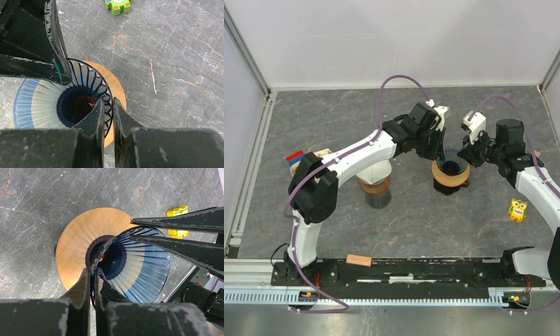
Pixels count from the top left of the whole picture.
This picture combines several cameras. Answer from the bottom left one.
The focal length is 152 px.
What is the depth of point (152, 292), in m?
0.180
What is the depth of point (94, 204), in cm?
26.7
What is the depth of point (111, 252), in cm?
19.7
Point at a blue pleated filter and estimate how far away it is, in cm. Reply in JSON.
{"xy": [144, 276], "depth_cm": 18.7}
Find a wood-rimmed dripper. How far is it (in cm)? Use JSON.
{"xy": [77, 245], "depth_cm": 16.8}
